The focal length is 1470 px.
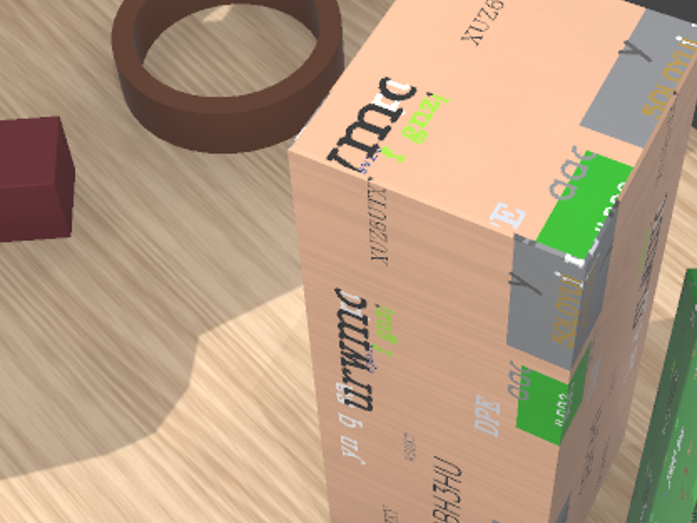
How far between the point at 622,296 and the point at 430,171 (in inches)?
3.06

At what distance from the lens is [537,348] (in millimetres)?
338

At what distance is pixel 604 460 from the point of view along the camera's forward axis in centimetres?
47.2

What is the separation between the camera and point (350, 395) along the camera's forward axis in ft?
1.322

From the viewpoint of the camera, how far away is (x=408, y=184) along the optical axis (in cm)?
31.9

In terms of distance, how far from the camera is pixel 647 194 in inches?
13.66

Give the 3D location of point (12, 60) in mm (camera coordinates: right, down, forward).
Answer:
(-141, -84, 620)

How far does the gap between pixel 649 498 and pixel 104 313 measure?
22.6cm

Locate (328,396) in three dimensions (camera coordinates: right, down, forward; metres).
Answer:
(-0.006, 0.037, 0.410)

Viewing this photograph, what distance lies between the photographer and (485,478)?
0.401 m

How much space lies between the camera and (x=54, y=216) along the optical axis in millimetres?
552

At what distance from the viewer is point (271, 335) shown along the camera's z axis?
1.751ft

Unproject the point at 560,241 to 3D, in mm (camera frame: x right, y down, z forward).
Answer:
(44, -4, 308)

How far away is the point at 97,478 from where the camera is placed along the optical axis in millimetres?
503
